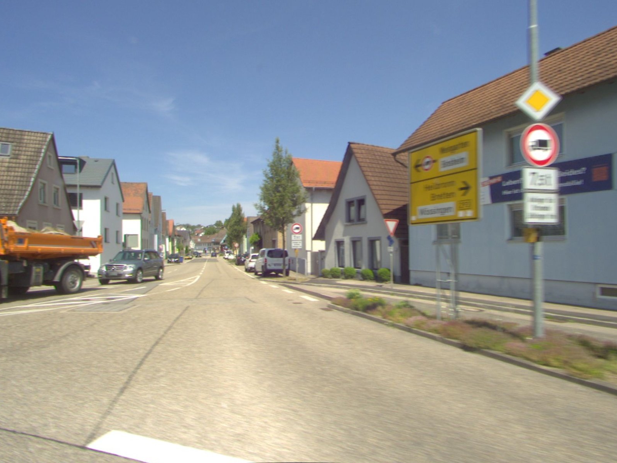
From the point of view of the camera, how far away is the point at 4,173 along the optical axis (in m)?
20.0

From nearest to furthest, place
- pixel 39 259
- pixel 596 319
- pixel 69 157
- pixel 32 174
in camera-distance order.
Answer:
1. pixel 596 319
2. pixel 39 259
3. pixel 32 174
4. pixel 69 157

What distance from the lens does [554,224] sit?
560 centimetres

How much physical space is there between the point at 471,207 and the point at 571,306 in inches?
316

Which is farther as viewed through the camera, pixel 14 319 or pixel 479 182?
pixel 14 319

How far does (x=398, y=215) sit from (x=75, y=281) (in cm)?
1512

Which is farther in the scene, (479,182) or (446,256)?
(446,256)

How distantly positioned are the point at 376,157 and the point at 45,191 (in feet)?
65.4

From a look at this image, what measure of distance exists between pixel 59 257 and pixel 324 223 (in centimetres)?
1588

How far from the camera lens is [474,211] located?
649 cm

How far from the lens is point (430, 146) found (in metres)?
7.46

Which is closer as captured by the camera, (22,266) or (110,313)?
(110,313)

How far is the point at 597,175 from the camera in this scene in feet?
37.7

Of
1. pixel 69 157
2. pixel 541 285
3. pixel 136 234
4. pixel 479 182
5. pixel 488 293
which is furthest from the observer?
pixel 136 234

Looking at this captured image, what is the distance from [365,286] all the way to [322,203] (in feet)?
47.5

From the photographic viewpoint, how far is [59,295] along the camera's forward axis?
11.8m

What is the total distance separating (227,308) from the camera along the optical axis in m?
9.59

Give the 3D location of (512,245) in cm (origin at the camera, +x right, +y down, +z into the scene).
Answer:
(727, 50, 1381)

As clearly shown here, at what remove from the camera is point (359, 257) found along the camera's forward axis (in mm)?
22642

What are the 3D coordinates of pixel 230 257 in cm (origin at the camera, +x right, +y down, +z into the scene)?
(-1601, 509, 7697)

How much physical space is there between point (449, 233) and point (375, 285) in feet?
14.5

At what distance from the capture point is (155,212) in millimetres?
71531

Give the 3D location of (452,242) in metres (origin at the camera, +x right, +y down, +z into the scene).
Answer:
(6.12, 0.45, 16.43)
